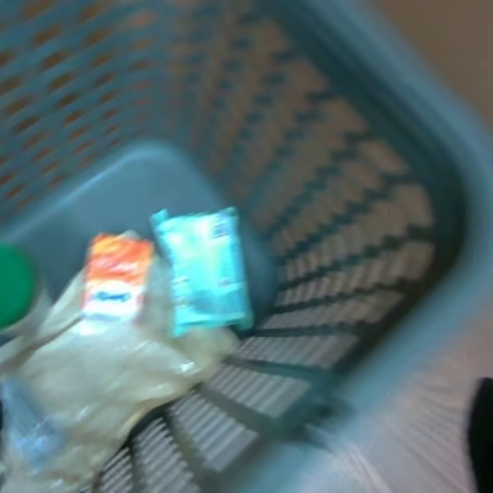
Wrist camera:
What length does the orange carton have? 7.6 cm
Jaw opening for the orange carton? 5.3 cm
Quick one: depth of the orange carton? 40.5 cm
